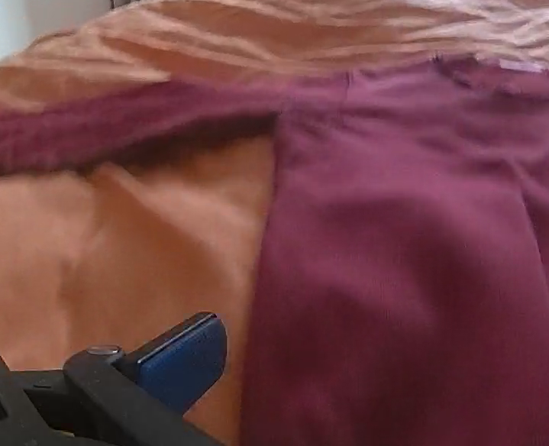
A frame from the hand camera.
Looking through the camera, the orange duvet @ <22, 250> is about 348mm away.
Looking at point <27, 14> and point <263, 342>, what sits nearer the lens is point <263, 342>.
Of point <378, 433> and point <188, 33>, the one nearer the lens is point <378, 433>.
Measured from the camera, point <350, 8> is 716mm away.
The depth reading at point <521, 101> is 476mm.
